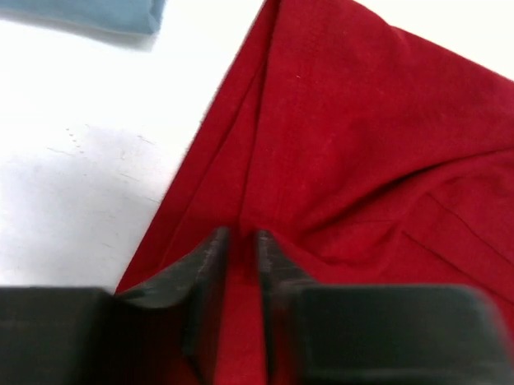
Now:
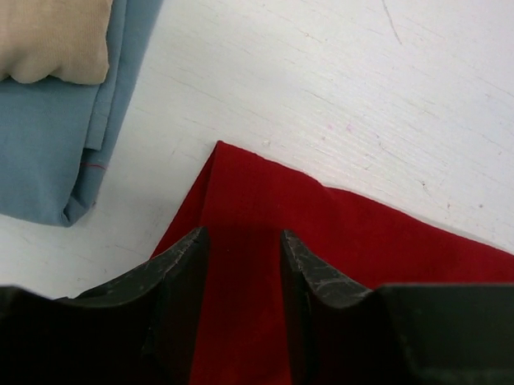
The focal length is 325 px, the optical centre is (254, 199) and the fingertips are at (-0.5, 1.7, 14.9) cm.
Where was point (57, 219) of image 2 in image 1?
[143, 21]
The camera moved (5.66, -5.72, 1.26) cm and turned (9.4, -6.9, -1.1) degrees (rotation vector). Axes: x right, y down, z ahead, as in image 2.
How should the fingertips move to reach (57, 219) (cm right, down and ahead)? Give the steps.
In image 1: (143, 21)
Lens distortion: small
Without the rotation = (143, 21) rotated by (-9.4, 6.9, 1.1) degrees = (194, 88)
Shift in x = 194 - 57 = 137 px
Pixels from centre = 194 - 254 = -60 px
Depth = (focal length × move right - pixels from centre × move ahead) / shift = (325 × 5.66 - (-60) × 1.26) / 137 = (1839.5 - (-75.6)) / 137 = 1915.1 / 137 = 14.0 cm
Right of the camera = (x - centre x) × depth / focal length = (57 - 254) × 14.0 / 325 = -8.5 cm
Down from the camera = (y - centre y) × depth / focal length = (219 - 199) × 14.0 / 325 = 0.9 cm
Offset = (right, down, depth) - fingertips = (-8.5, 0.9, 14.0) - (-0.5, 1.7, 14.9) = (-8.0, -0.8, -0.9) cm
Would the fingertips close on that exact spot? no
